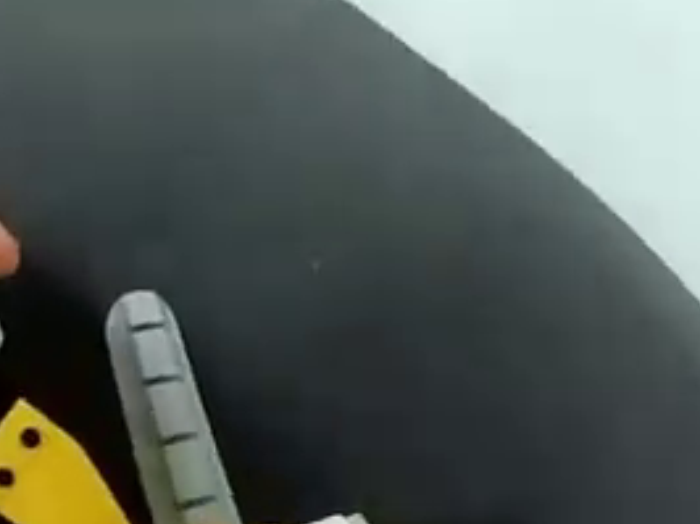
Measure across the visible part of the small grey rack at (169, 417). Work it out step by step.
True size ≈ 2.0 cm
Opposite edges: (128, 433), (204, 409)
Size in pixels = √((204 - 128)² + (433 - 409)²) = 80 px
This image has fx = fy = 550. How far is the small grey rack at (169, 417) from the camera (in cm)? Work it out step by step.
Depth = focal length · true size / size in pixels = 550 · 2.0 / 80 = 13.8 cm
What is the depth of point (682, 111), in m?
0.253
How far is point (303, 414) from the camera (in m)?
0.150
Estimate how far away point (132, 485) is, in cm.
12.2
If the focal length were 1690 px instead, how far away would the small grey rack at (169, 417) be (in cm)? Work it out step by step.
Depth = focal length · true size / size in pixels = 1690 · 2.0 / 80 = 42.2 cm
